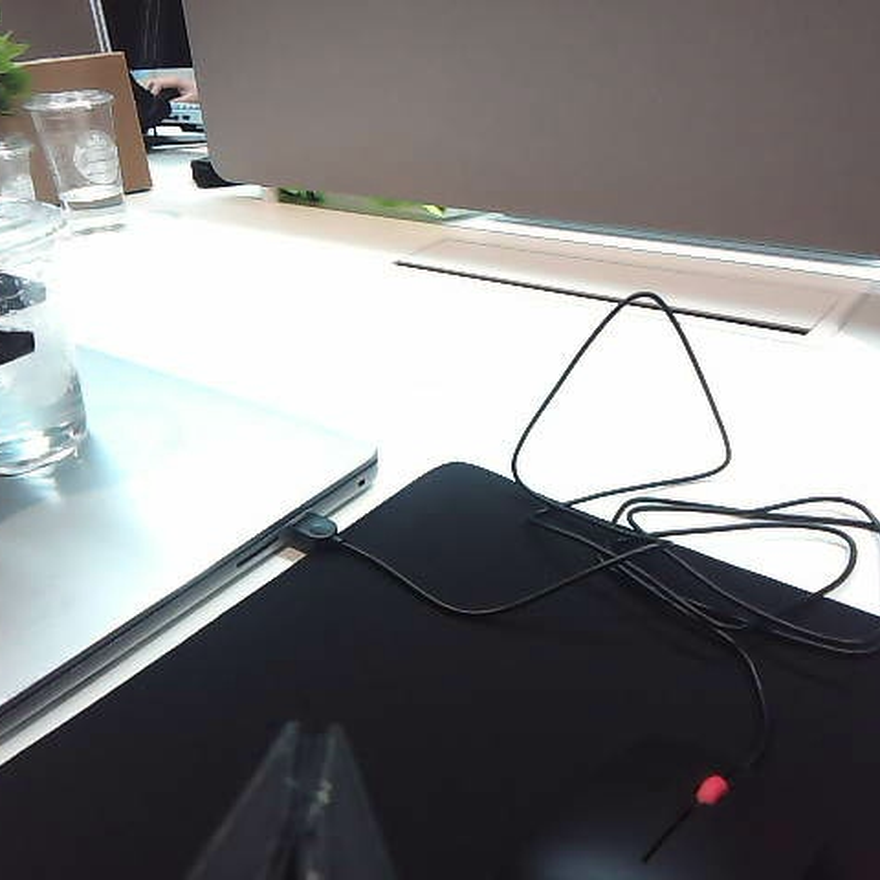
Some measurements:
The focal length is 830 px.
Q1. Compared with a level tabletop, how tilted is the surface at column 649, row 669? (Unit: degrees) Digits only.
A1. 1

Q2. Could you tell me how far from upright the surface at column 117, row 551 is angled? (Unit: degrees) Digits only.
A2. 89

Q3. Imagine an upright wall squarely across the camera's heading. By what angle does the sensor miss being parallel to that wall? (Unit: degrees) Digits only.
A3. 29

